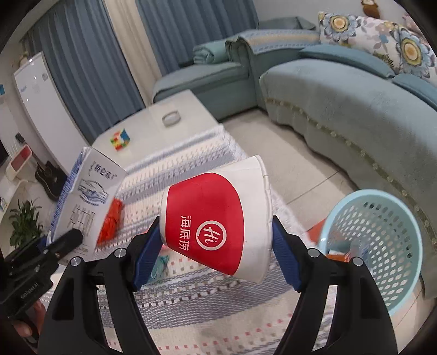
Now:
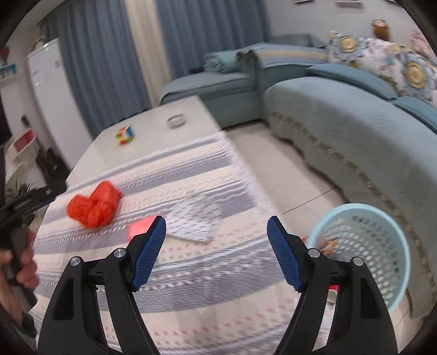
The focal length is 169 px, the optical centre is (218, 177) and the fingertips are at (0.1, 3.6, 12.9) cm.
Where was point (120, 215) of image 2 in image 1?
[124, 227]
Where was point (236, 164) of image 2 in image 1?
[240, 158]
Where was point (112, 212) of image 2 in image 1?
[115, 224]
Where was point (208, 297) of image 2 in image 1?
[221, 310]
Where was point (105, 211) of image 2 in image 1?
[108, 224]
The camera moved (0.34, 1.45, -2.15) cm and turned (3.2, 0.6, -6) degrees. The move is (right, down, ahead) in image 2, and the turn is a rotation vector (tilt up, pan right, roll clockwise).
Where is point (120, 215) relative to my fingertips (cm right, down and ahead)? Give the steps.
Match in image 1: (124, 227)
Lens distortion: significant, but it mostly cancels in the depth
Corrected for the turn = (124, 227) rotated by (-3.2, -0.6, 6) degrees = (115, 227)
Disparity in y = 227 - 215 = 12 px
Pixels from centre = 227 - 177 = 50 px
Depth = (focal length × move down - pixels from centre × move ahead) / disparity = (169 × 1.45 - 50 × (-2.15)) / 12 = (245.05 - (-107.5)) / 12 = 352.55 / 12 = 29.4 cm
Right of the camera ≈ -19.7 cm
Down from the camera ≈ 7.7 cm
From the fingertips = (right, down, depth) - fingertips = (-19.7, 7.7, 29.4) - (0.1, 3.6, 12.9) = (-19.8, 4.1, 16.5) cm
Is that point where the fingertips would close? no
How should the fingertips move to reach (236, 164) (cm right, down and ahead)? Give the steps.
Match in image 1: (240, 158)
Lens distortion: small
Corrected for the turn = (240, 158) rotated by (-3.2, -0.6, 6) degrees = (239, 170)
Disparity in y = 170 - 164 = 6 px, too small to triangulate
Depth by eye ≈ 35.3 cm
Right of the camera = (x - centre x) × depth / focal length = (236 - 218) × 35.3 / 169 = 3.8 cm
Down from the camera = (y - centre y) × depth / focal length = (164 - 177) × 35.3 / 169 = -2.7 cm
From the fingertips = (right, down, depth) - fingertips = (3.8, -2.7, 35.3) - (0.1, 3.6, 12.9) = (3.7, -6.3, 22.4) cm
Is that point where the fingertips would close? no
